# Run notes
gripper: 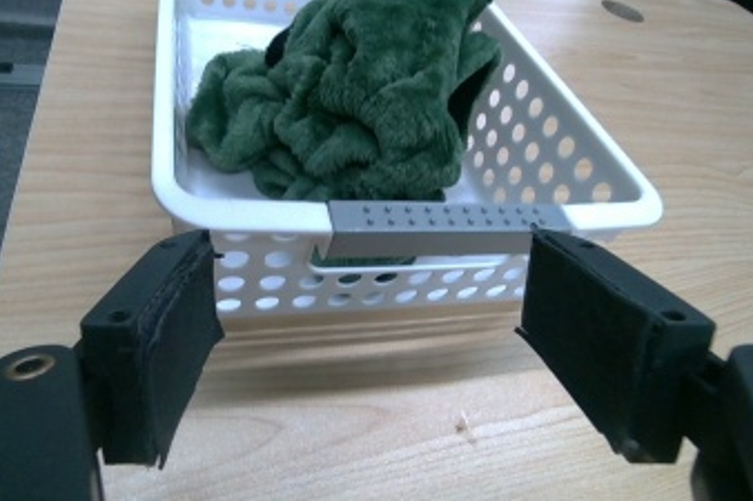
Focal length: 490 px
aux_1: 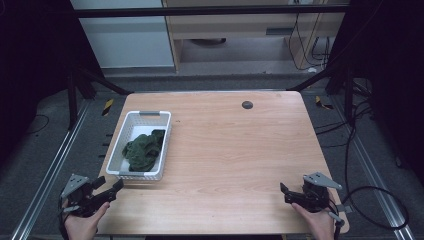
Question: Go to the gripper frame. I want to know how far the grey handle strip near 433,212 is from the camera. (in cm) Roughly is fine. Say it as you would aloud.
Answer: fourteen centimetres

